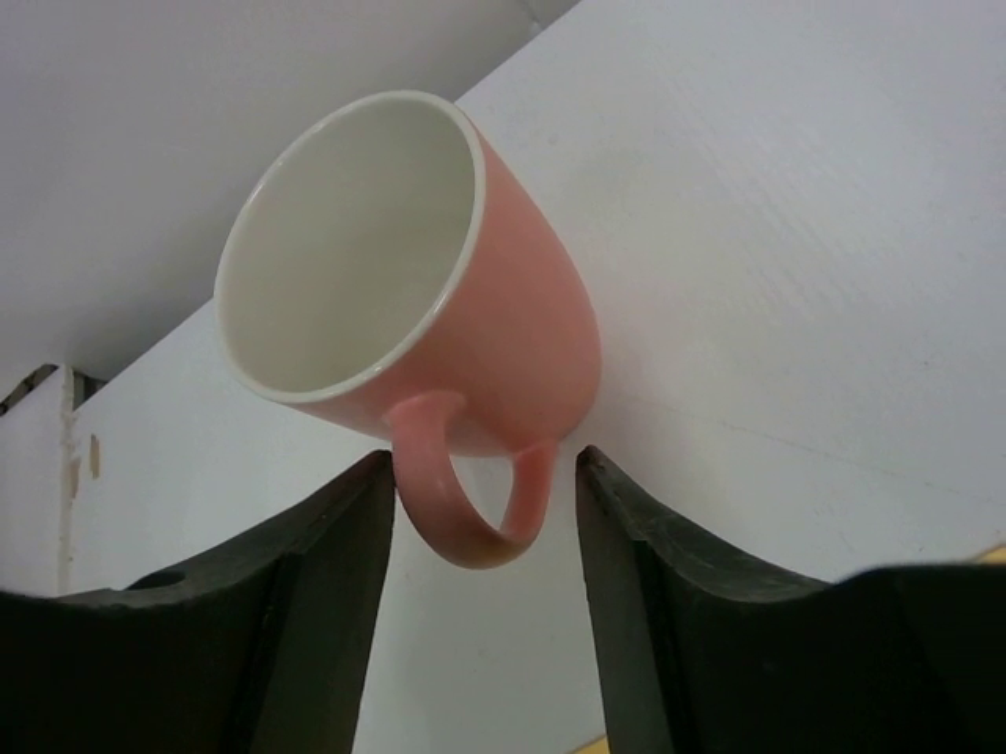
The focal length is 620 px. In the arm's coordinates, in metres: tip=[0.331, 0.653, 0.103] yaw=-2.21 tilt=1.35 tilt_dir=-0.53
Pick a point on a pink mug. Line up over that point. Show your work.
Pink mug: at (456, 299)
Where the gripper would land: (484, 461)
Gap right in the picture ≈ 0.014 m (measured in the arm's xy plane; from this camera angle, the point appears left of the landing spot)
Gap up in the picture ≈ 0.019 m
Picture right, in the arm's axes = (cos(yaw), sin(yaw)) = (cos(-2.21), sin(-2.21)) = (-0.597, -0.803)
Picture up, in the arm's axes = (-sin(yaw), cos(yaw)) = (0.803, -0.597)
Move = gap right × picture right + gap up × picture up = 0.014 × (-0.597, -0.803) + 0.019 × (0.803, -0.597) = (0.007, -0.023) m
New position = tip + move = (0.331, 0.653) + (0.007, -0.023) = (0.338, 0.630) m
Length of the move = √(0.007² + (-0.023)²) = 0.024 m
Lined up already (within 0.02 m)? 0.024 ≥ 0.02, so no
